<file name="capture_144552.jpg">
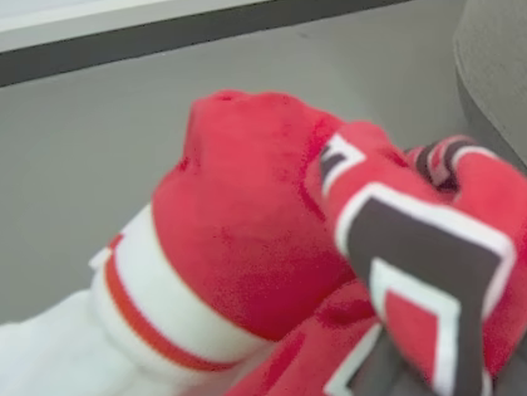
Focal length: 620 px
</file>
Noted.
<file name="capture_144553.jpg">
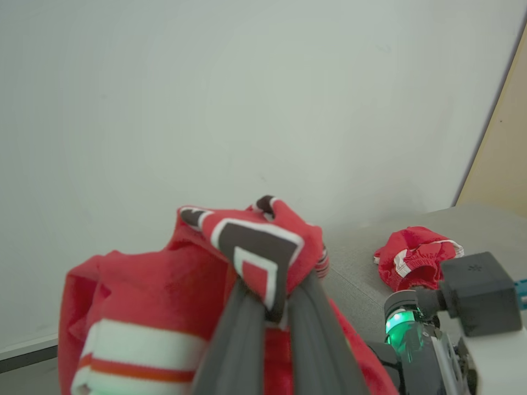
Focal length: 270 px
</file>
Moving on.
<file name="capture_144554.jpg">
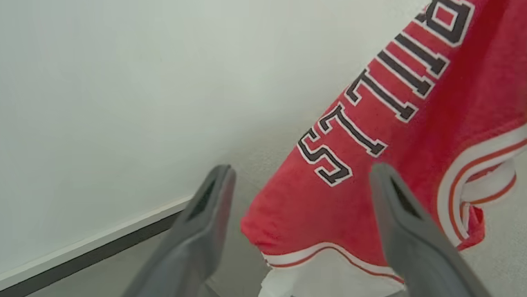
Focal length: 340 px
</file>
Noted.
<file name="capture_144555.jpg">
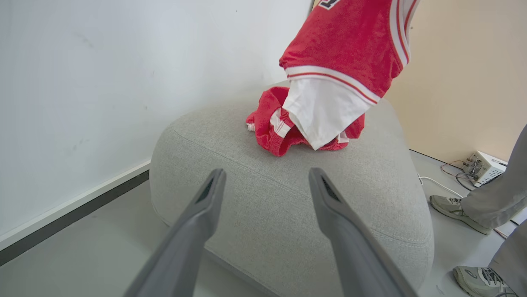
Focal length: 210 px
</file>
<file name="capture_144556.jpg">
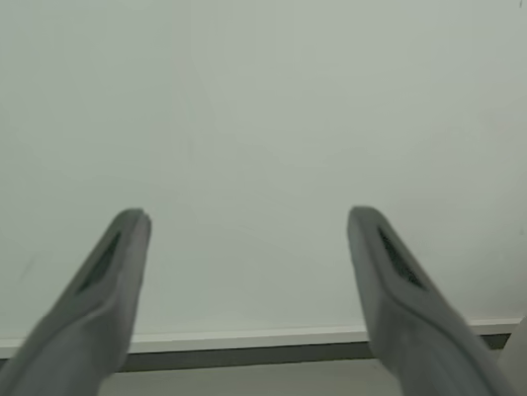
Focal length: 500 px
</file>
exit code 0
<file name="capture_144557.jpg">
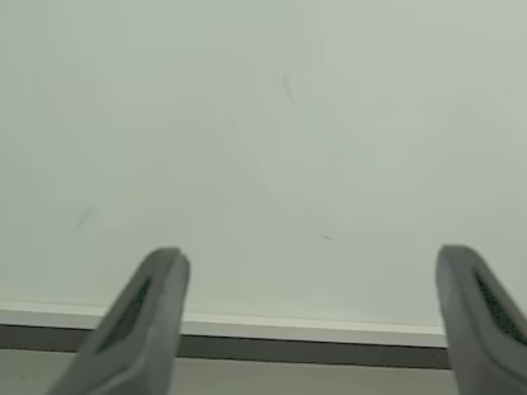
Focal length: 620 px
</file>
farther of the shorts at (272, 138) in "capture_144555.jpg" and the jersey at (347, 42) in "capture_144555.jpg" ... the shorts
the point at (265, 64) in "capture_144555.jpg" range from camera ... 1192 millimetres
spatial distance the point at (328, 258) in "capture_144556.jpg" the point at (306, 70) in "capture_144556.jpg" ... 297 millimetres
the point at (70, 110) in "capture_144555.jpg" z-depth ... 432 millimetres
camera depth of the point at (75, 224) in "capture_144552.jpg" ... 567 millimetres
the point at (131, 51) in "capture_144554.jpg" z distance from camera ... 614 millimetres
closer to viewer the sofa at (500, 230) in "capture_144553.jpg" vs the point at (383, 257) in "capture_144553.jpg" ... the point at (383, 257) in "capture_144553.jpg"
